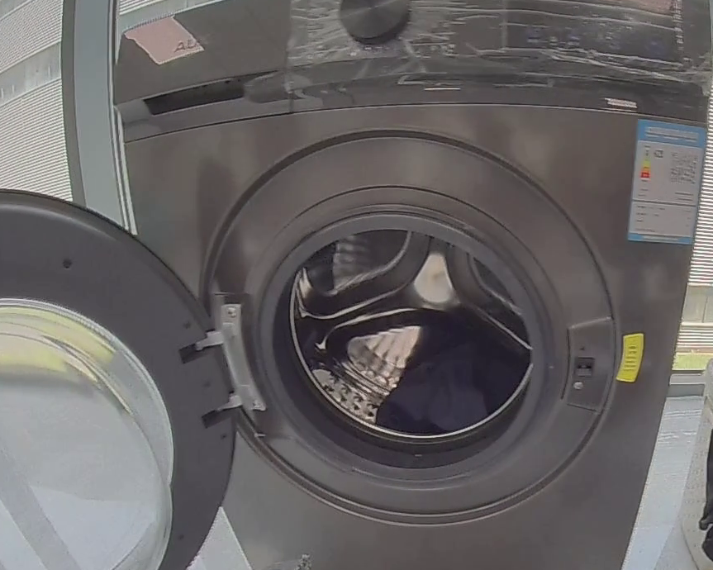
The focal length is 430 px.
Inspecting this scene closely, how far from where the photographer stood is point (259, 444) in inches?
21.11

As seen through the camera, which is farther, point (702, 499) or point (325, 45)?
point (702, 499)

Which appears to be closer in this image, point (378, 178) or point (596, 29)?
point (596, 29)

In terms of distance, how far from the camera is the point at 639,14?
0.917 feet

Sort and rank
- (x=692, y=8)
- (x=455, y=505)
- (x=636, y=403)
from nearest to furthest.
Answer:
(x=692, y=8) < (x=636, y=403) < (x=455, y=505)

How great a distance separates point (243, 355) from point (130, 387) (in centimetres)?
13.0

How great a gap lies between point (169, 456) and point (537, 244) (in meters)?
0.428

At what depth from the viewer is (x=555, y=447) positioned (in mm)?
416

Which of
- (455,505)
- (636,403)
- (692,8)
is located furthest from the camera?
(455,505)

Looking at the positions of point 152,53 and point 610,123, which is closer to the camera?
point 610,123

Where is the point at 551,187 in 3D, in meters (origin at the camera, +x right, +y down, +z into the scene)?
(0.163, -0.090, 0.345)

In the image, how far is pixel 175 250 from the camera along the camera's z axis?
48.3 cm

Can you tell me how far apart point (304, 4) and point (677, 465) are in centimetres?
109.8

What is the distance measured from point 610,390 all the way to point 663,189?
0.210 m

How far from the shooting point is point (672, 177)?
305 mm

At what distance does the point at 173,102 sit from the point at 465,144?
29.1 cm

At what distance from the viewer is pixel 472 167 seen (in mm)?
369

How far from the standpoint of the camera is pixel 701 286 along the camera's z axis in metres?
0.974

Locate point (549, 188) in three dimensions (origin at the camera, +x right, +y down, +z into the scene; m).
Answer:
(0.161, -0.088, 0.347)

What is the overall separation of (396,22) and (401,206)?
6.20 inches

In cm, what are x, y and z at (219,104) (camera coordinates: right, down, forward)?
(-13.7, -17.1, 41.6)

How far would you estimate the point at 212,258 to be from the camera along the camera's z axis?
47.5cm

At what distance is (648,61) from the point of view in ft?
0.920
